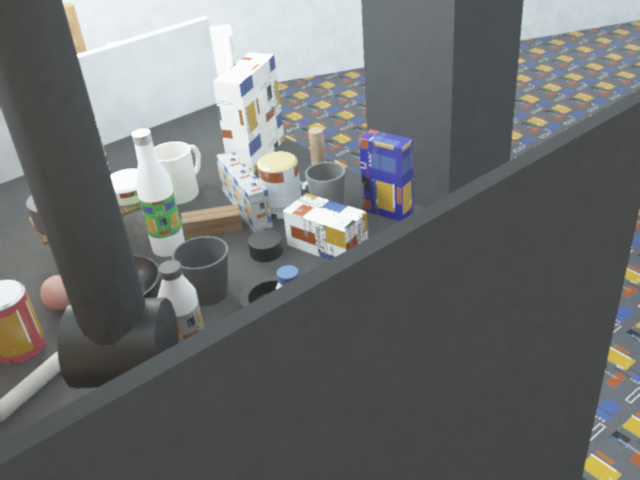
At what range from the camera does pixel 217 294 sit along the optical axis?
1.134 metres

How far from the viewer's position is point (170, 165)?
1364 mm

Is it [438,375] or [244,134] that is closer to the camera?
[438,375]

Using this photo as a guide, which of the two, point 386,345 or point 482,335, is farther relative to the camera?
point 482,335

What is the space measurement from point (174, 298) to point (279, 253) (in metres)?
0.306

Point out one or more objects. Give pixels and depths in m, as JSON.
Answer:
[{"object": "cylinder", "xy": [317, 145], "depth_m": 1.444}, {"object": "box", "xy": [250, 108], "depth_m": 1.435}]

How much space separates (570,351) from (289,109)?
3006 mm

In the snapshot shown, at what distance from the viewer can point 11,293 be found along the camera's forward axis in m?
1.028

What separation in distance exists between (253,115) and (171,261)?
56.7cm

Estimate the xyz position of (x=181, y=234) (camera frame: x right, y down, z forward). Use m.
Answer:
(-0.250, -0.010, 1.270)

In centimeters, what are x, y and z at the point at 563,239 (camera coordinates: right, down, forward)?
(30.0, -0.1, 86.8)

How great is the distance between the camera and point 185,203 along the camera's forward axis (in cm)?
141.5

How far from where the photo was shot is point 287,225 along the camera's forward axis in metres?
1.238

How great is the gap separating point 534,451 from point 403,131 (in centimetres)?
156.7

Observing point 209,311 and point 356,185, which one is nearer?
point 209,311

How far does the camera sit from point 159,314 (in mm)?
826

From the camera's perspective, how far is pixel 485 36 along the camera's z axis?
7.295ft

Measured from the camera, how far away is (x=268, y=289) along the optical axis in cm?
115.5
